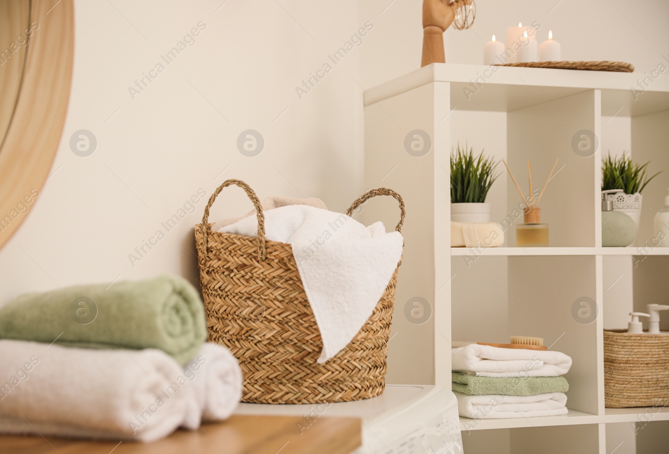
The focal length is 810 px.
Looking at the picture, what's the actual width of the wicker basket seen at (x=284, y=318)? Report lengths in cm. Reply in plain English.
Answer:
About 39 centimeters, judging by the image.
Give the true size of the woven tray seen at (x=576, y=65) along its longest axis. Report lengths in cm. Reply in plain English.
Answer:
My estimate is 32 centimeters.
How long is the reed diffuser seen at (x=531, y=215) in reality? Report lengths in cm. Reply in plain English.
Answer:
Roughly 20 centimeters.
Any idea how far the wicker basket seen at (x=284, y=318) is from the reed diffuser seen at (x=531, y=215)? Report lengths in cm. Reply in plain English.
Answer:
Around 75 centimeters.
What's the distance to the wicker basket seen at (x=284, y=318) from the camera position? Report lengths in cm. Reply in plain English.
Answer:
Close to 137 centimeters.
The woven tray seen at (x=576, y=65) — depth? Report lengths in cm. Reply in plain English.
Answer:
Roughly 181 centimeters.
